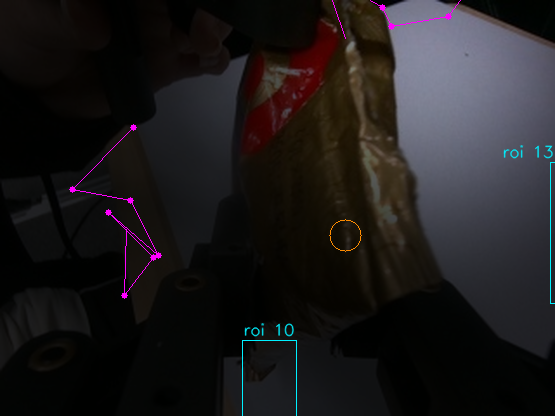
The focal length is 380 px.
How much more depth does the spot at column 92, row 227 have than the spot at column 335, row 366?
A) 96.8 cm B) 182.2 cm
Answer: A)
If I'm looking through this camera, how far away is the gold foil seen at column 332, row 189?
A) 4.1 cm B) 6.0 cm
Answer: B)
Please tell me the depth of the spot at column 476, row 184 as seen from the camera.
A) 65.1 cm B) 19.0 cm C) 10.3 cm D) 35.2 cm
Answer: D)
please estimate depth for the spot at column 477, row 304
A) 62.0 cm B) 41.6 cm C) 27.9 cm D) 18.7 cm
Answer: C)
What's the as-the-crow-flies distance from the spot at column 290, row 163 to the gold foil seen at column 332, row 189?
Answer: 1.1 cm.
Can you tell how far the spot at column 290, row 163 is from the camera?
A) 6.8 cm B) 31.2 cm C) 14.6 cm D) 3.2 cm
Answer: A)
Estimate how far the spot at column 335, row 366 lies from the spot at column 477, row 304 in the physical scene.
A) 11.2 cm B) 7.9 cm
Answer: A)
